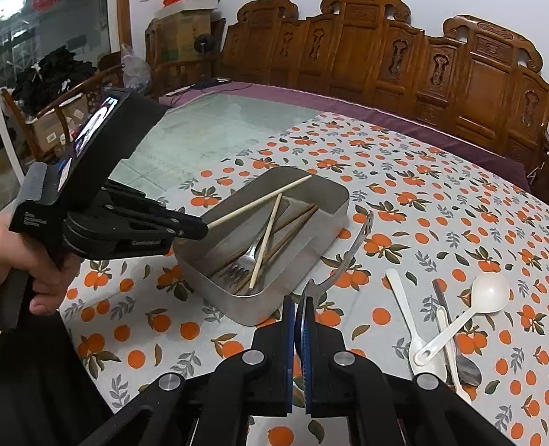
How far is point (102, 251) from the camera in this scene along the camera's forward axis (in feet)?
0.449

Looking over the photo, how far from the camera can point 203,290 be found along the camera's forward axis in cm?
25.8

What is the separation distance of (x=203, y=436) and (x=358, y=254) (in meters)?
0.300

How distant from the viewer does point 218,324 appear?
0.254m

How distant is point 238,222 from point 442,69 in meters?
1.253

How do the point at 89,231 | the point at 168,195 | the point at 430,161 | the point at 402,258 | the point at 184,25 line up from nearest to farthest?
the point at 89,231 → the point at 402,258 → the point at 168,195 → the point at 430,161 → the point at 184,25

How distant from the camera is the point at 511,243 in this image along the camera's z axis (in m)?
0.320

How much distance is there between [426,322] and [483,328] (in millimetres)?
82

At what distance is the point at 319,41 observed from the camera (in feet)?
4.168

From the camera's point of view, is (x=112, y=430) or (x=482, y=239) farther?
(x=482, y=239)

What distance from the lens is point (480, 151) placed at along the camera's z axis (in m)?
0.865

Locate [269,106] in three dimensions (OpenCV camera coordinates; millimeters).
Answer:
(-21, -374, 801)

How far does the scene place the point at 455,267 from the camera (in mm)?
294

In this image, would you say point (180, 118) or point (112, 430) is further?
point (180, 118)

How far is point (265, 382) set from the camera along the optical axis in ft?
0.233

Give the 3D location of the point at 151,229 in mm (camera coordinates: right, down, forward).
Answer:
(-89, 4, 178)

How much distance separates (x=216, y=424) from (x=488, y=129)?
1377 millimetres

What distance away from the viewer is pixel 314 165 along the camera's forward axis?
493 mm

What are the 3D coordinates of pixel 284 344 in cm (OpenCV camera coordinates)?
(0.3, 4.4, 8.9)

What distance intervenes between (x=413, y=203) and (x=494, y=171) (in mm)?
719

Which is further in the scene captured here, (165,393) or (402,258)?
(402,258)

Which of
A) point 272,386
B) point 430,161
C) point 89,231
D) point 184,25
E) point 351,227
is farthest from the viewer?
point 184,25

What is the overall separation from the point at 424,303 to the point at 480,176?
0.446 metres
